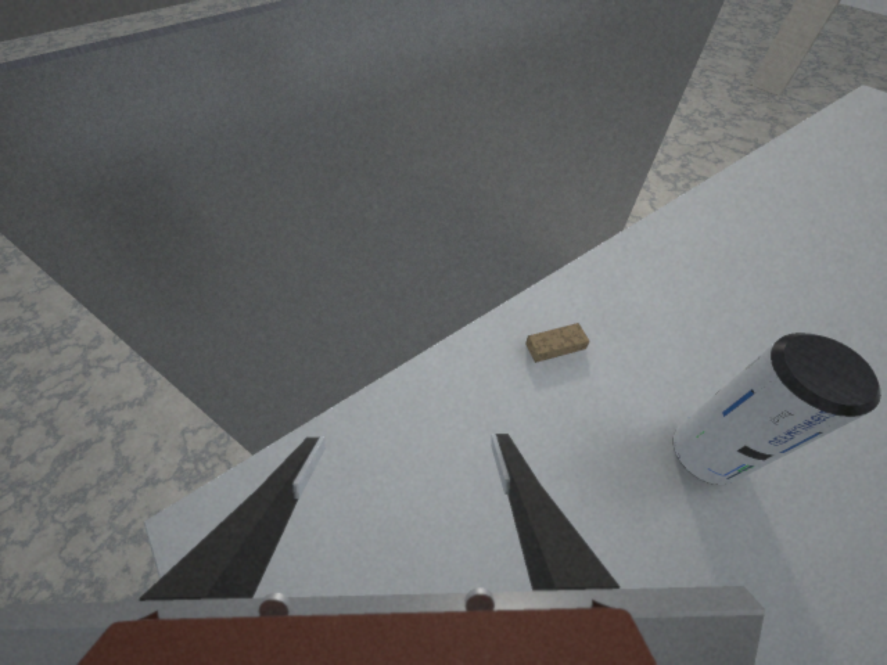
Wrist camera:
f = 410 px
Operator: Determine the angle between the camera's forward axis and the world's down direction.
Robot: Roughly 36 deg.
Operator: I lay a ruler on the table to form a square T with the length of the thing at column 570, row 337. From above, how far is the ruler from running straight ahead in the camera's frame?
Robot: Roughly 17 deg.
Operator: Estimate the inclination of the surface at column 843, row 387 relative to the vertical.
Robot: Roughly 90 deg.
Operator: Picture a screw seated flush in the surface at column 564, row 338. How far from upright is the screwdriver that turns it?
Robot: Roughly 1 deg.
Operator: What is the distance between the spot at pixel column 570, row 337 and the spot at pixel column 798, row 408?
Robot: Roughly 0.180 m.
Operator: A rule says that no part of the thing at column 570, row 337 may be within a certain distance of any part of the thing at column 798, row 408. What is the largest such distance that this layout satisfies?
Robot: Roughly 0.099 m.
